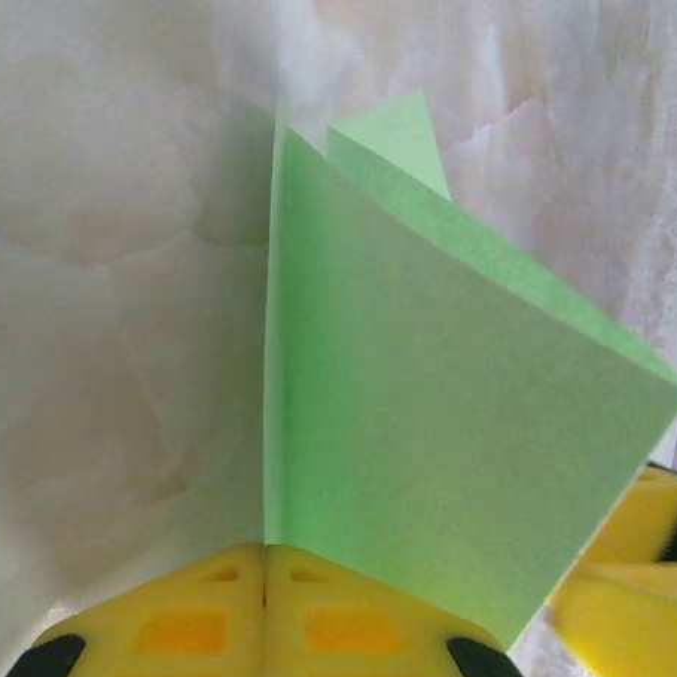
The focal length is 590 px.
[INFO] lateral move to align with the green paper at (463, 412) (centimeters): 3 to the right
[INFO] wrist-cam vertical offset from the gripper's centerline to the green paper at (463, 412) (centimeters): 3 up
